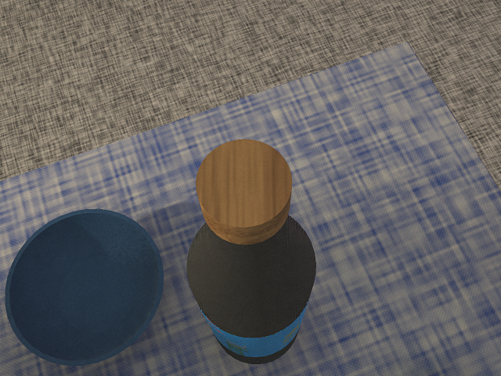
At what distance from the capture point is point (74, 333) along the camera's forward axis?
379 mm

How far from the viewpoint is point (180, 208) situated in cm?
42.0

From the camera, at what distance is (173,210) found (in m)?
0.419

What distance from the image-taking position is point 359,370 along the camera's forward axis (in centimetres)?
37.0

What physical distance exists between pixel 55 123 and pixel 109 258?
3.675 ft

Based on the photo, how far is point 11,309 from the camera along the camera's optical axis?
1.177 feet

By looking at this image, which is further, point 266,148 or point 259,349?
point 259,349

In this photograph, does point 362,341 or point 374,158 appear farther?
point 374,158

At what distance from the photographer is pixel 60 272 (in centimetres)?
39.5

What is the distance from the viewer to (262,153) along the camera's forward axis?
6.99 inches

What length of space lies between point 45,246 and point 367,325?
228 mm

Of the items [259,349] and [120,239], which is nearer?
[259,349]

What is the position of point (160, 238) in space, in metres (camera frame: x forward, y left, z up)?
(0.411, 0.066, -0.037)

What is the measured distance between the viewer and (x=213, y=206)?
0.560ft

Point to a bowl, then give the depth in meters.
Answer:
(84, 287), 0.394 meters

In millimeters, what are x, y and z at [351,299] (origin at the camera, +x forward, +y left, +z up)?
(389, -70, -78)

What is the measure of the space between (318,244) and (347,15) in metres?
1.266

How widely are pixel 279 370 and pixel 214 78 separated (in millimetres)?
1176
